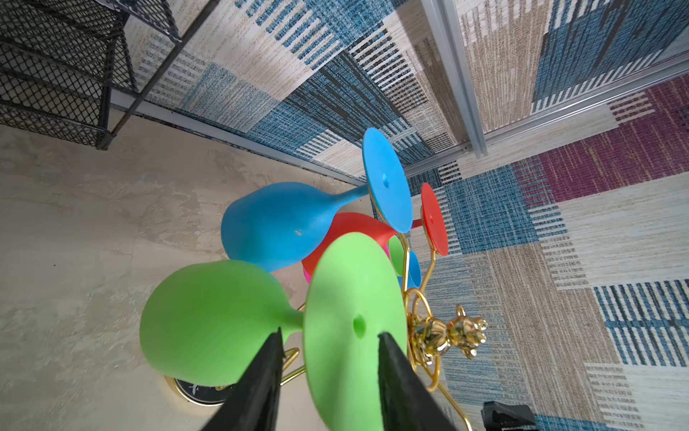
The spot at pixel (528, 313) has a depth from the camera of 64.9 centimetres.
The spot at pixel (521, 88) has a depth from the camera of 52.9 centimetres.
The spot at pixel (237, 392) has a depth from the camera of 6.5 centimetres.
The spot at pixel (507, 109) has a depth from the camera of 60.6 centimetres.
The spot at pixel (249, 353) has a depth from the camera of 13.7 centimetres.
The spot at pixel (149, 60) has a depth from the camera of 32.1 centimetres.
